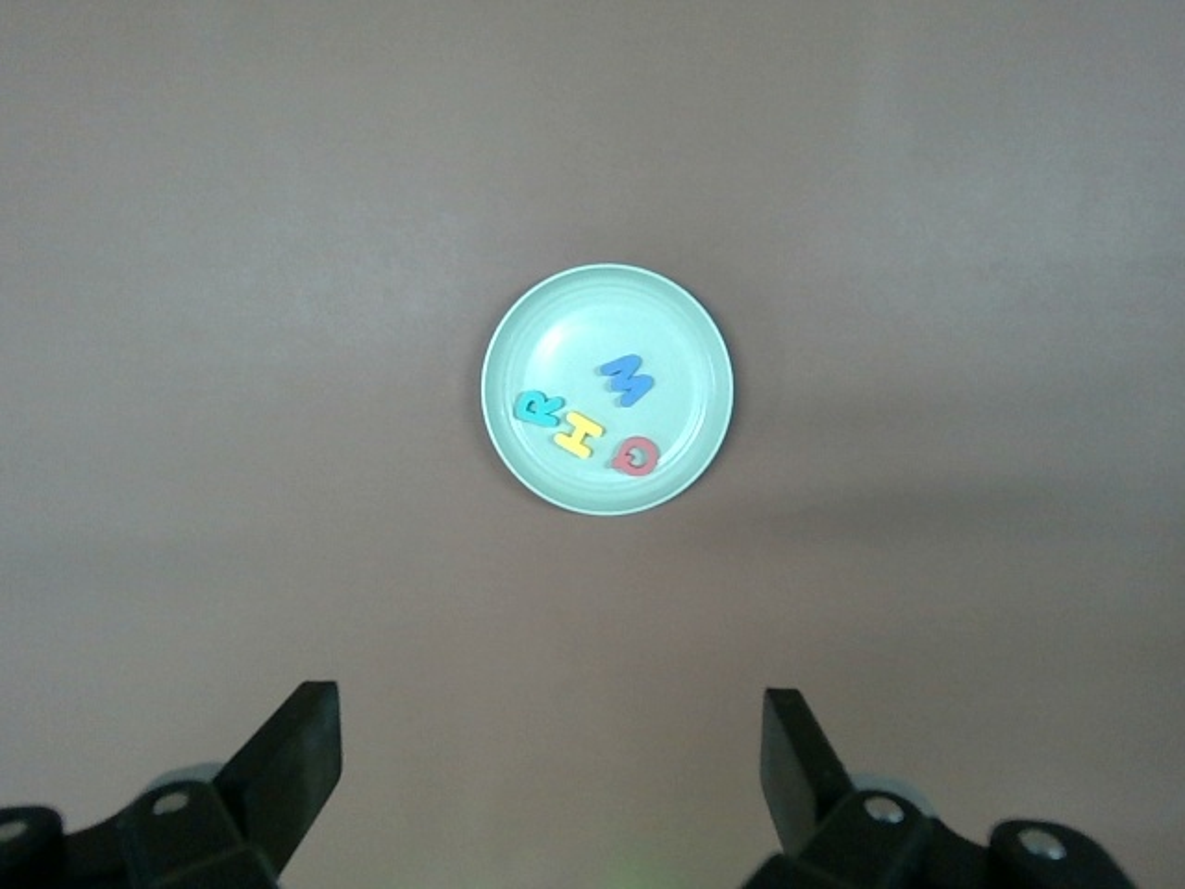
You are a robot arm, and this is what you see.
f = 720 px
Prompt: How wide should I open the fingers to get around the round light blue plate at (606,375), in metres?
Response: approx. 0.199m

